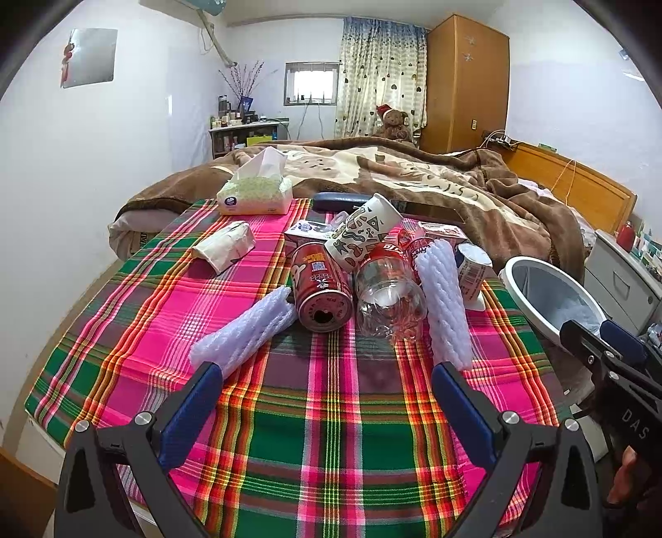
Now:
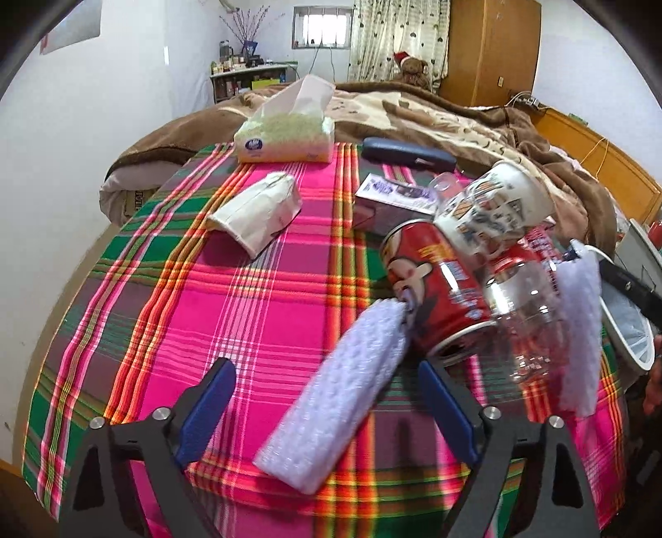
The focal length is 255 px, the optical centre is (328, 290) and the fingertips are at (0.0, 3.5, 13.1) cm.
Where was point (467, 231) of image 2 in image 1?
[339, 245]
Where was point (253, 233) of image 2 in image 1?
[218, 258]
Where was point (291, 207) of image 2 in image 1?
[246, 244]
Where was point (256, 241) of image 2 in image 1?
[220, 264]
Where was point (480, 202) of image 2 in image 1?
[349, 225]
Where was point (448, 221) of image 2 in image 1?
[330, 240]
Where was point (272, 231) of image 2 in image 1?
[231, 258]
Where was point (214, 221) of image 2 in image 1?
[196, 251]
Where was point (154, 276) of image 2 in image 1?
[155, 283]
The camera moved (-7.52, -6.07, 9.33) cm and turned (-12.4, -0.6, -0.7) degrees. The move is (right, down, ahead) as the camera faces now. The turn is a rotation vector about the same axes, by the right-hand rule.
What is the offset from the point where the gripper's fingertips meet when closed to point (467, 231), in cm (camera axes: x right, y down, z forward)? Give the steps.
In image 1: (339, 245)
Lens distortion: too large to triangulate
Depth: about 14.5 cm
Right of the camera: about 9.0 cm
Down from the camera: about -3.8 cm
Offset = (right, down, depth) - fingertips = (9.0, -3.8, 14.5) - (0.0, 3.5, 13.1) = (9.0, -7.3, 1.4) cm
If I closed now, would that point be between the fingertips? no
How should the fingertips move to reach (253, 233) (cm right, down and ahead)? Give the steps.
In image 1: (218, 258)
Lens distortion: too large to triangulate
Depth: about 19.4 cm
Right of the camera: about -6.0 cm
Down from the camera: about -4.6 cm
Offset = (right, down, depth) - fingertips = (-6.0, -4.6, 19.4) - (0.0, 3.5, 13.1) = (-6.0, -8.1, 6.3) cm
If I closed now, would that point be between the fingertips? no
